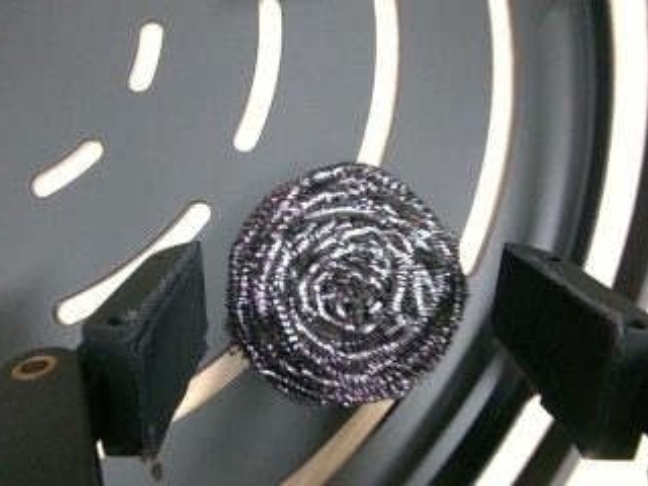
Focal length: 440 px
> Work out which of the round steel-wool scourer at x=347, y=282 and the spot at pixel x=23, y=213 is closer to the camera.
the round steel-wool scourer at x=347, y=282
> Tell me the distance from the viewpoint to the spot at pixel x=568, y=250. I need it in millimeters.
145 mm
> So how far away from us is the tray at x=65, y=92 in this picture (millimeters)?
144 mm
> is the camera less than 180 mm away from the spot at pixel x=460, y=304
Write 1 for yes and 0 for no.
1
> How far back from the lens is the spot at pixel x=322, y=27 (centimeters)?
15.3 cm
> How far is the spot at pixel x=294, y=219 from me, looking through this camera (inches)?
4.0 in
